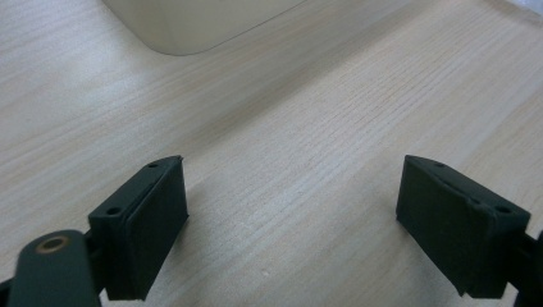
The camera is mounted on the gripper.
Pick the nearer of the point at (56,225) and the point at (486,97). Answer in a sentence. Of the point at (486,97) and the point at (56,225), the one nearer the lens is the point at (56,225).
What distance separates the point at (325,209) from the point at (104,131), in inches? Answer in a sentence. The point at (325,209) and the point at (104,131) sit about 4.0 inches from each other.
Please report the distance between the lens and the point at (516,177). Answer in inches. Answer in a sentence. The image puts the point at (516,177) at a depth of 4.5 inches.
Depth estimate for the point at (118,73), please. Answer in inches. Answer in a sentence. The camera is separated from the point at (118,73) by 5.5 inches.
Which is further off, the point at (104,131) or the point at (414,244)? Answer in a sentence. Of the point at (104,131) and the point at (414,244), the camera is farther from the point at (104,131).
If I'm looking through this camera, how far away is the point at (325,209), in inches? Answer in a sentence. The depth of the point at (325,209) is 4.2 inches.
